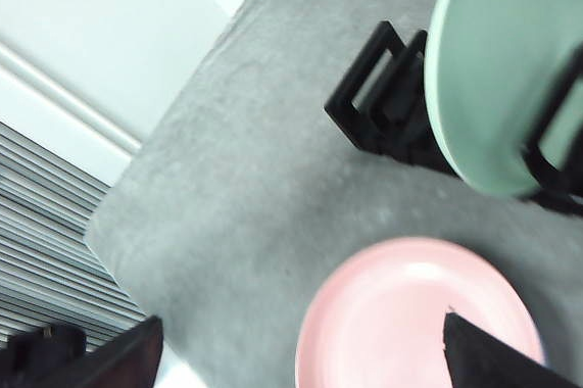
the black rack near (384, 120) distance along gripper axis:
378 millimetres
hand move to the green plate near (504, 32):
right: 147 millimetres, then up: 77 millimetres, then forward: 261 millimetres
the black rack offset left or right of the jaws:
right: 84 millimetres
